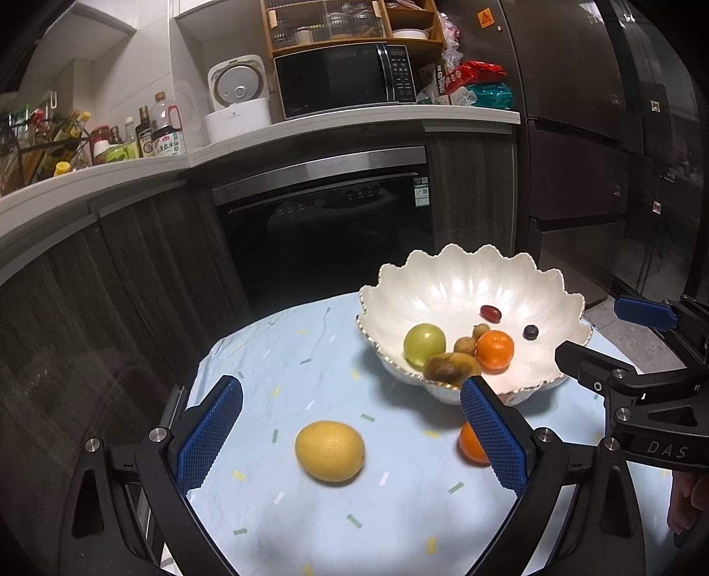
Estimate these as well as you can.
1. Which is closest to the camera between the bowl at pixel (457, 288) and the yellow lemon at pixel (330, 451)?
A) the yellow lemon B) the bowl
A) the yellow lemon
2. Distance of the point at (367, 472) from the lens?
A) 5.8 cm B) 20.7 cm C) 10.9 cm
B) 20.7 cm
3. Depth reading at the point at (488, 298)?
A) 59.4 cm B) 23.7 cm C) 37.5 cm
C) 37.5 cm
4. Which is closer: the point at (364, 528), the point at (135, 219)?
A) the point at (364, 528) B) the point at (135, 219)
A) the point at (364, 528)
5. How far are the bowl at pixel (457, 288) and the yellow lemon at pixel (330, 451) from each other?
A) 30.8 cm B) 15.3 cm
A) 30.8 cm
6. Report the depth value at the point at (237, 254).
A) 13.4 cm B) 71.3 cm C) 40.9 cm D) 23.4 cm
B) 71.3 cm
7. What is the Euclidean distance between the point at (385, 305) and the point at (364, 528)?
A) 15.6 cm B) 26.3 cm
B) 26.3 cm
